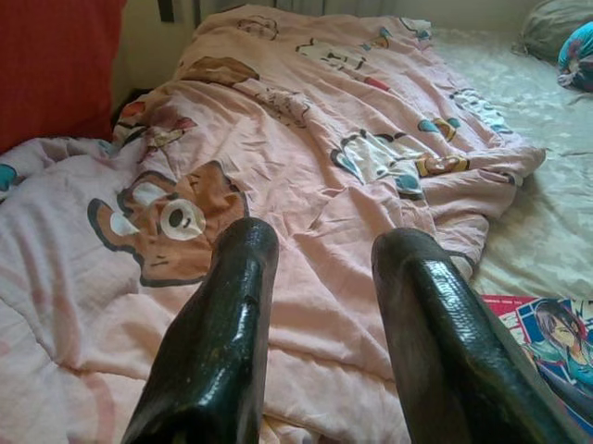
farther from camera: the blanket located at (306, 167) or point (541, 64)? point (541, 64)
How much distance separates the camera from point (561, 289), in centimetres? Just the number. 43.7
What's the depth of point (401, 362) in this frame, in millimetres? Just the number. 80
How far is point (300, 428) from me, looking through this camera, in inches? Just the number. 9.5
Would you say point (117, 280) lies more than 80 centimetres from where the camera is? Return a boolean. False
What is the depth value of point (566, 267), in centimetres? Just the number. 46.9
